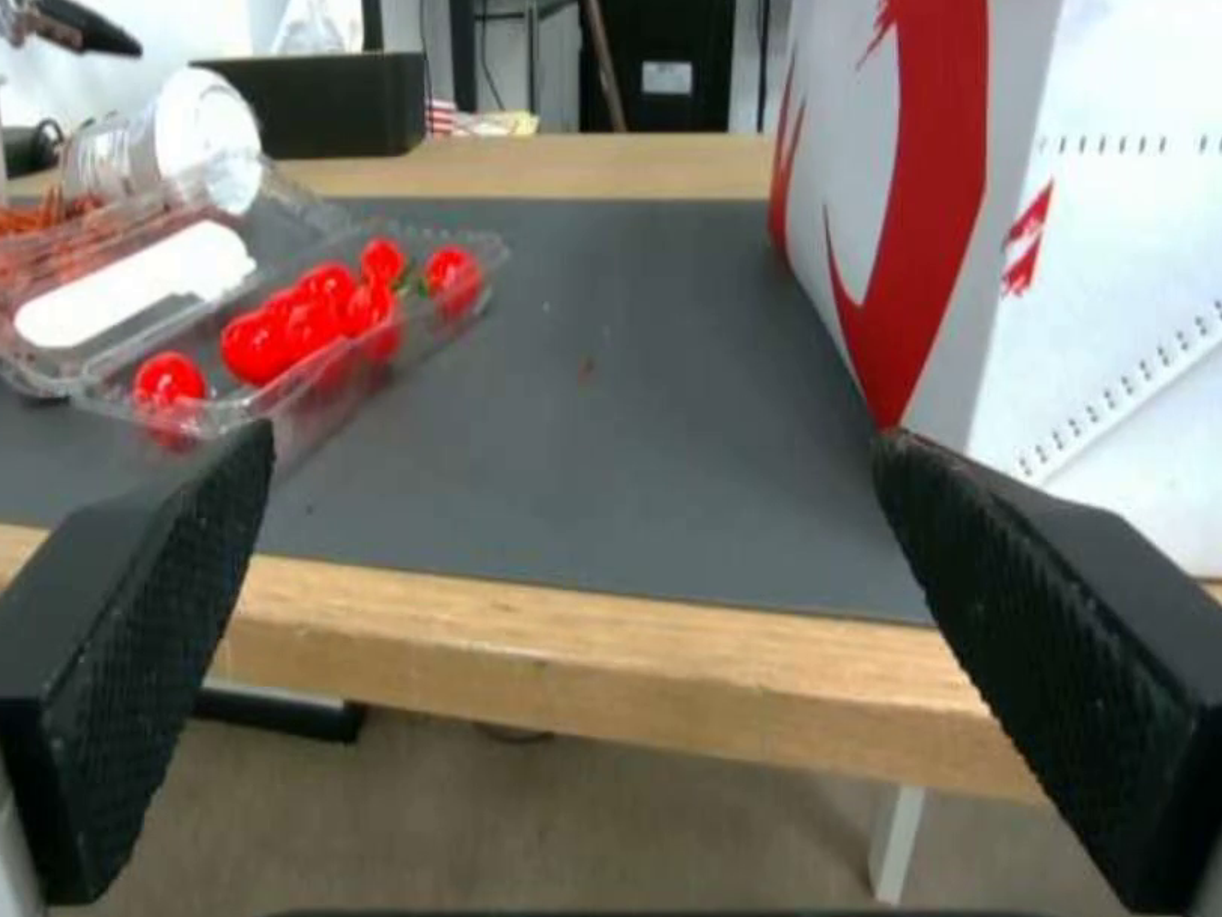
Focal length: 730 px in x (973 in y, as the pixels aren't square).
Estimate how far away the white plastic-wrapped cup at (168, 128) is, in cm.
54.8
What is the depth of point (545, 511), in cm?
25.8
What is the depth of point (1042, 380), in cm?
19.0
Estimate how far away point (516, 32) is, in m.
1.80
